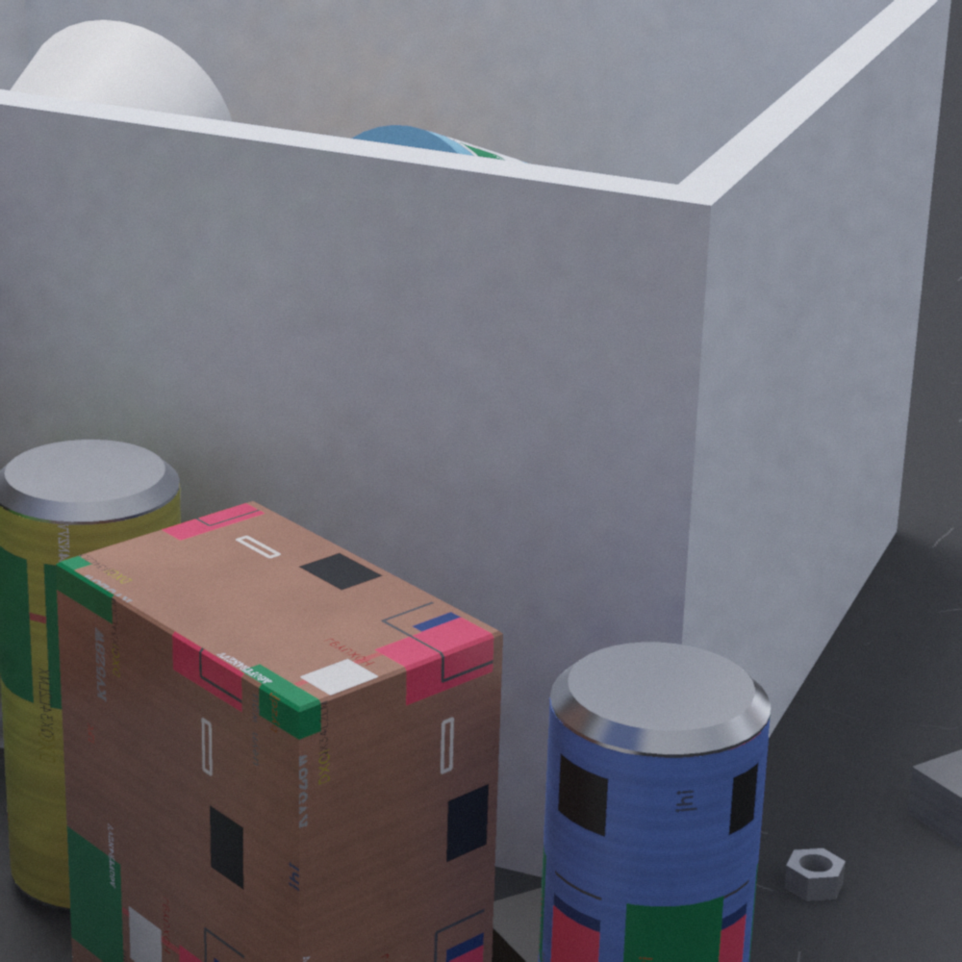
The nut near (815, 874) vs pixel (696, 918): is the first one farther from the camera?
yes
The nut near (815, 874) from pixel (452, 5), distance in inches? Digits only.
15.7
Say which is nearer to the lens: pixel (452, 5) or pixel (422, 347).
pixel (422, 347)
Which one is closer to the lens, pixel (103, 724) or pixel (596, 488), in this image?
pixel (103, 724)
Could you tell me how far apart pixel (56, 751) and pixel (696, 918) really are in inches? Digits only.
8.3
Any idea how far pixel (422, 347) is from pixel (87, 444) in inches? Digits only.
4.0
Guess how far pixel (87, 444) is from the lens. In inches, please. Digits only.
29.0
